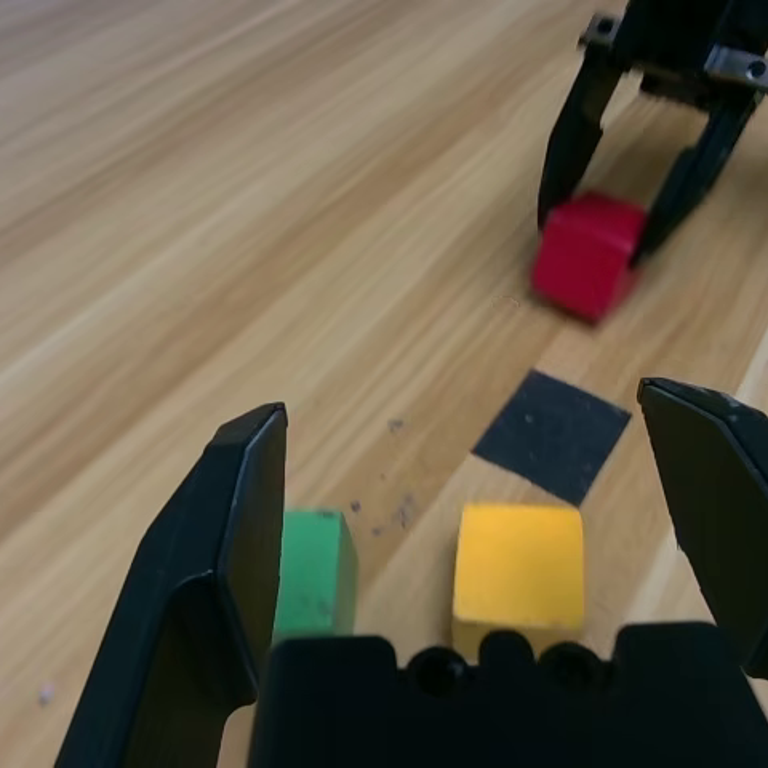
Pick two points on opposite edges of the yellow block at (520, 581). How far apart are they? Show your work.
Real span ≈ 3.9 cm
Edge pixels: (453, 581), (584, 581)
Apparent span = 584 - 453 = 131 px
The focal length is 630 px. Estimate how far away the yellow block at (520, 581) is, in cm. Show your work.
Distance = focal length * real span / apparent span = 630 * 3.9 / 131 = 18.8 cm
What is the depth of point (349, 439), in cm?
27.4
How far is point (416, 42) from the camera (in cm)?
50.6
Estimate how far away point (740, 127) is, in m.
0.250
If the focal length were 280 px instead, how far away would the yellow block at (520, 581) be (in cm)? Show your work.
Distance = focal length * real span / apparent span = 280 * 3.9 / 131 = 8.3 cm
